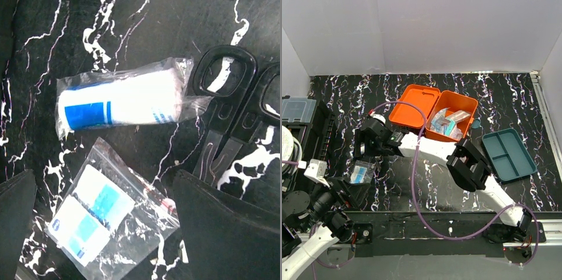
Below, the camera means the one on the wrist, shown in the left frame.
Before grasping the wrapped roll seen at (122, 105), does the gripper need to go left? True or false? false
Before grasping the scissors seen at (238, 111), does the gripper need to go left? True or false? false
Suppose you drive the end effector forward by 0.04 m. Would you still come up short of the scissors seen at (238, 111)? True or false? false
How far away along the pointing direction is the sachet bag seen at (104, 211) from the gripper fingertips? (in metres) 0.011
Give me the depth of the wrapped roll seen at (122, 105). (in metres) 0.153
